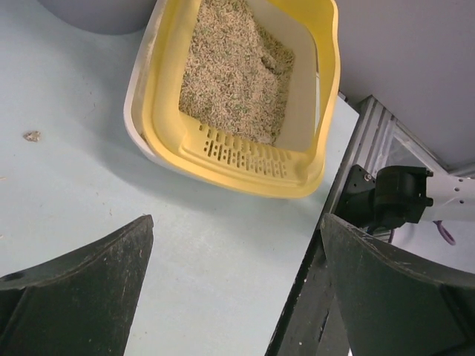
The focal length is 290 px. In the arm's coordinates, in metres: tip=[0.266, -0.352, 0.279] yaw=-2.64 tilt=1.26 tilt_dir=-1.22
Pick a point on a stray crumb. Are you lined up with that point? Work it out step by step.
Stray crumb: pixel (32, 136)
Spot straight below the gripper: (155, 258)
Gap right in the image ≈ -0.163 m
Gap up in the image ≈ 0.142 m
Image right, in the arm's axes = (cos(yaw), sin(yaw)) = (cos(-2.64), sin(-2.64)) = (-0.877, -0.481)
Image up, in the arm's axes = (-sin(yaw), cos(yaw)) = (0.481, -0.877)
Move = gap right · image right + gap up · image up = -0.163 · (-0.877, -0.481) + 0.142 · (0.481, -0.877) = (0.211, -0.046) m
Goal = tip + move = (0.266, -0.352) + (0.211, -0.046) = (0.477, -0.398) m
Distance to move = √(0.211² + (-0.046)²) = 0.216 m
Lined up (within 0.02 m)? 0.216 ≥ 0.02, so no
